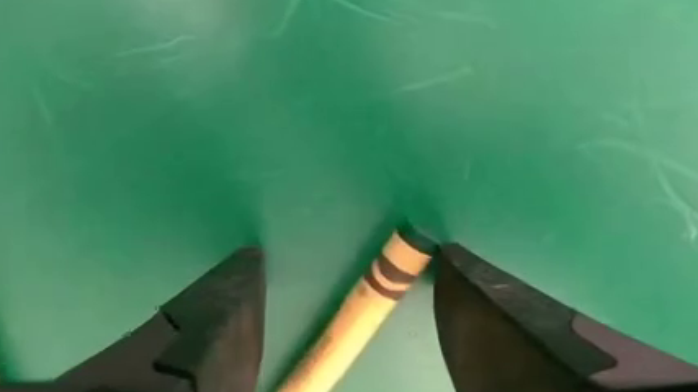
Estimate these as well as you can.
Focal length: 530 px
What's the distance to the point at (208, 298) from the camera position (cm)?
About 7.8 cm

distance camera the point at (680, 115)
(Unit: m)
About 0.109 m

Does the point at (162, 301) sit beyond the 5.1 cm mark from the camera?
Yes

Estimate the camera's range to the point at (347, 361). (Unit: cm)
About 11.3 cm

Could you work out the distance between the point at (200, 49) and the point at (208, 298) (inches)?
About 1.8 in

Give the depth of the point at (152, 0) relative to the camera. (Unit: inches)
About 3.7 in

